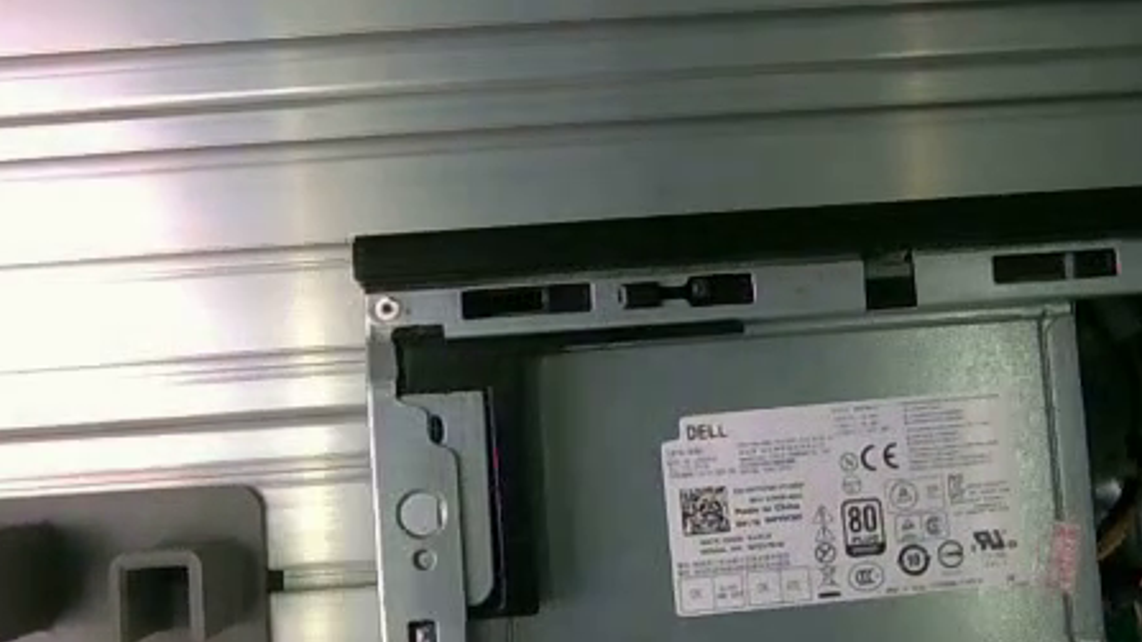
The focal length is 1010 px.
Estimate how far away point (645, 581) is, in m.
0.215
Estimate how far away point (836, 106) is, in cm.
38.5
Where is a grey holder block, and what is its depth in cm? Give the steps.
Pixel: (167, 589)
Edges: (114, 601), (246, 589)
Size in the image = sqrt((246 - 114)**2 + (601 - 589)**2) = 133 px
Physical size ~ 4.5 cm
Depth = focal length * physical size / size in the image = 1010 * 4.5 / 133 = 34.2 cm
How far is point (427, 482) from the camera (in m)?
0.201
